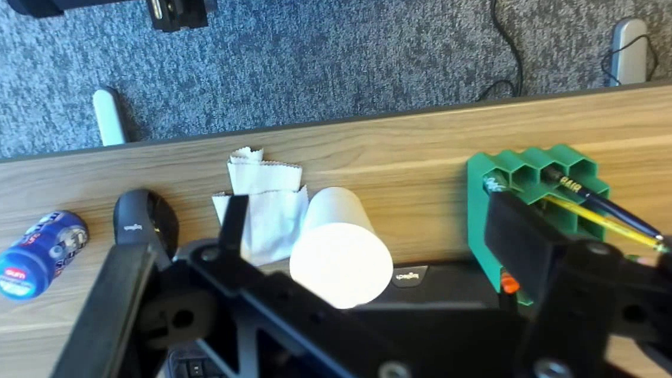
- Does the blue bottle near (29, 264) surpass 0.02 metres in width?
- Yep
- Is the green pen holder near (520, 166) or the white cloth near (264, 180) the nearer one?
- The green pen holder.
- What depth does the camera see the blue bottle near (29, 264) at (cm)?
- Close to 41.8 centimetres.
